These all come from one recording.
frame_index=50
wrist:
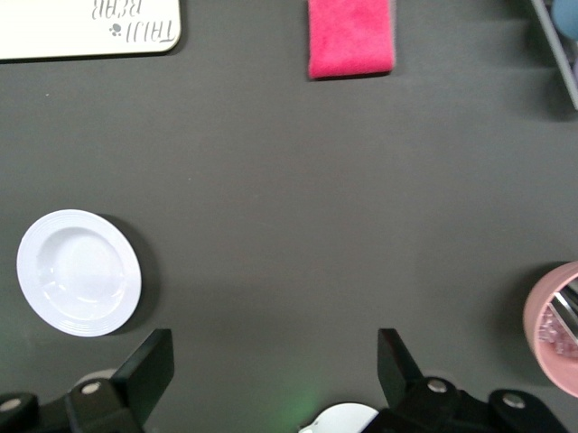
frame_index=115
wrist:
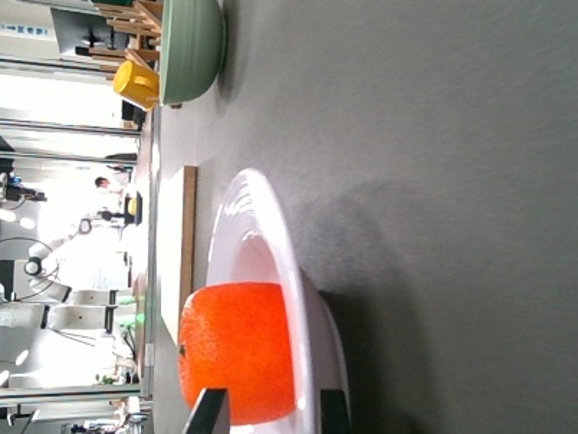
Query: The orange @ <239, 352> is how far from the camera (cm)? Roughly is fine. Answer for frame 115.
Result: 21 cm
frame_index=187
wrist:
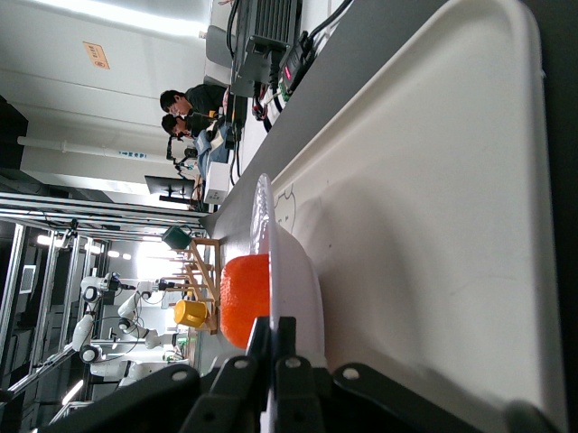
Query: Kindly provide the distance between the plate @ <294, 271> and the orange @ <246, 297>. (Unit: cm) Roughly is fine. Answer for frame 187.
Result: 5 cm
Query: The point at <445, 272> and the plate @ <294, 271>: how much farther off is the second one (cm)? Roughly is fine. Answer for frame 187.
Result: 6 cm
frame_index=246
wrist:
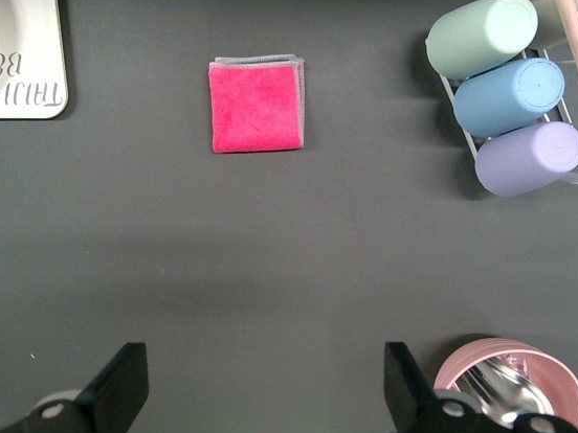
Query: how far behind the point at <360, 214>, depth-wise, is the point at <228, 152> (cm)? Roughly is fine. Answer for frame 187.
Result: 95 cm
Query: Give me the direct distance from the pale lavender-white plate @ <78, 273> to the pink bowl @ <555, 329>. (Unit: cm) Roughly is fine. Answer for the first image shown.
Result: 76 cm
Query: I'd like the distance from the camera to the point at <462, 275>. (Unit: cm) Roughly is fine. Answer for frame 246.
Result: 59 cm
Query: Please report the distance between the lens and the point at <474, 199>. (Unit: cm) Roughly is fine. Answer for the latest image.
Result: 57 cm
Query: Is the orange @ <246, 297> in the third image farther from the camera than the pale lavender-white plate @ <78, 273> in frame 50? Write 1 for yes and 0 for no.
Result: 0
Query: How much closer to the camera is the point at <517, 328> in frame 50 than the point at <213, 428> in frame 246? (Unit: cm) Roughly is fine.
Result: 10 cm
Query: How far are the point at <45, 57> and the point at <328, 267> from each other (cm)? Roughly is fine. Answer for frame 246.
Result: 48 cm
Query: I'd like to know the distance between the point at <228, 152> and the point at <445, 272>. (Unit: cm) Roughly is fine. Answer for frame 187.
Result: 108 cm
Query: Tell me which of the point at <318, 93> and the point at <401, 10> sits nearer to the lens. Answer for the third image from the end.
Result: the point at <401, 10>
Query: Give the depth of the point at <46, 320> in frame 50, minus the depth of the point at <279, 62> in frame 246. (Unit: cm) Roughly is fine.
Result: 9 cm
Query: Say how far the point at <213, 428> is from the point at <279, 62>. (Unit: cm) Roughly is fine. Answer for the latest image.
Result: 56 cm
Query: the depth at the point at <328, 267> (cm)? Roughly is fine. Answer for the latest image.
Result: 59 cm
